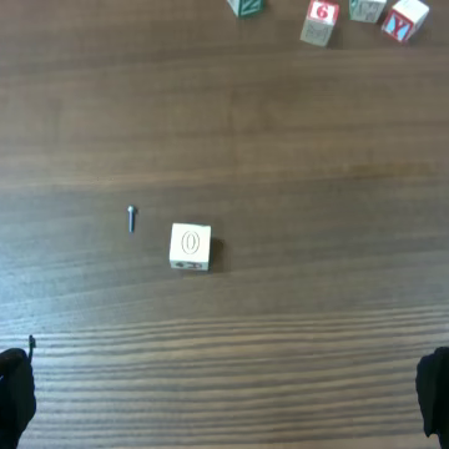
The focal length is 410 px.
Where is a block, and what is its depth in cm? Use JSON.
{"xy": [190, 242], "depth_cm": 31.6}
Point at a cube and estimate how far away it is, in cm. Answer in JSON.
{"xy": [395, 24], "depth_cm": 43.5}
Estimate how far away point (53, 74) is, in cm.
39.7
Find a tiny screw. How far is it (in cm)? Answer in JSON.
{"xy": [131, 207], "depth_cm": 34.9}
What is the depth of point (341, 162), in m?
0.39
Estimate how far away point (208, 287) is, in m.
0.34
